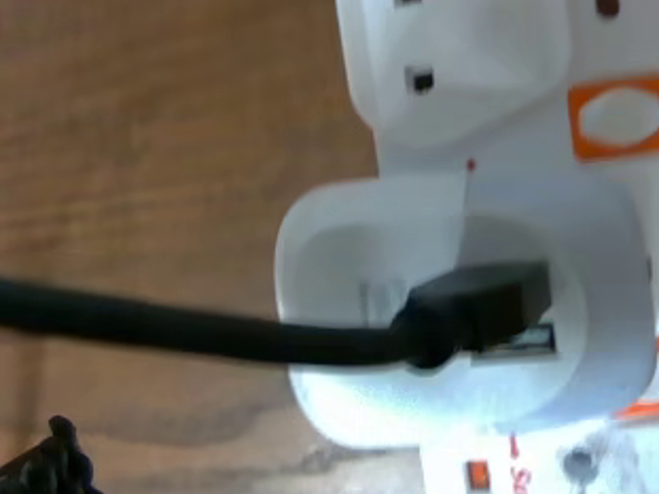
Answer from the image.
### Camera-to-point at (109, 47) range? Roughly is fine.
203 mm

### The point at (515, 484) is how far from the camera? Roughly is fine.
150 mm

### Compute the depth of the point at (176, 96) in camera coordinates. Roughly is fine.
197 mm

